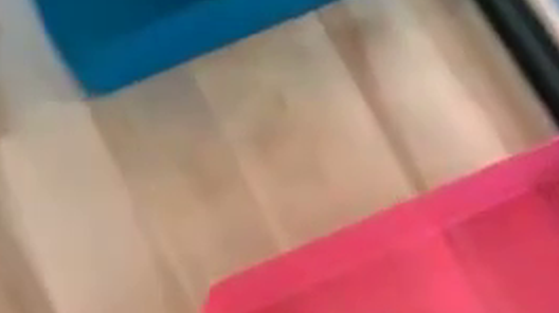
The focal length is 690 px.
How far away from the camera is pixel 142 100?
44.2 centimetres

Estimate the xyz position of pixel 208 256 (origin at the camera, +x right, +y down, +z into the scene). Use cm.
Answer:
(-4.2, 5.9, 40.5)

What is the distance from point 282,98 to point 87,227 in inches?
5.83

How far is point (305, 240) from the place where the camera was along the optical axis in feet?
1.369

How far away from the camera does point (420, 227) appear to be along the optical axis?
426 millimetres

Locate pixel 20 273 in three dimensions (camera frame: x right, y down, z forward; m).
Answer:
(-0.153, 0.068, 0.386)

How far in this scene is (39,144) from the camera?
0.421 m

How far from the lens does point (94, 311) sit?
0.383 m

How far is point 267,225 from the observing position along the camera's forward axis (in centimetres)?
41.8

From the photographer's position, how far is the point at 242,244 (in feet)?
1.348

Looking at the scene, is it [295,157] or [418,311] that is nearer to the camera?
[418,311]

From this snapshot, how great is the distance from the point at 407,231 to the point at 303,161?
2.90 inches

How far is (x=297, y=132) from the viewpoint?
0.445 metres

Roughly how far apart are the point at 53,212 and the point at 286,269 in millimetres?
144

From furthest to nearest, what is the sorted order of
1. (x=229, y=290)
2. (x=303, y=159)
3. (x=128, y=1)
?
(x=128, y=1), (x=303, y=159), (x=229, y=290)

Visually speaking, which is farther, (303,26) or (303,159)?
(303,26)

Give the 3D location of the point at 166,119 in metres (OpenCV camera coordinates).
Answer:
(-0.072, -0.024, 0.439)

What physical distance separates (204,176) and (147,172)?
35 mm

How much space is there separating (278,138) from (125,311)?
0.471ft

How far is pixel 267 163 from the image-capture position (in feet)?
1.424

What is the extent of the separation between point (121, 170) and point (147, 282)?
0.241ft

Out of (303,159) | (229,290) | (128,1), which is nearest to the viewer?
(229,290)

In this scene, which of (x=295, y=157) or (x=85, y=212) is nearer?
(x=85, y=212)
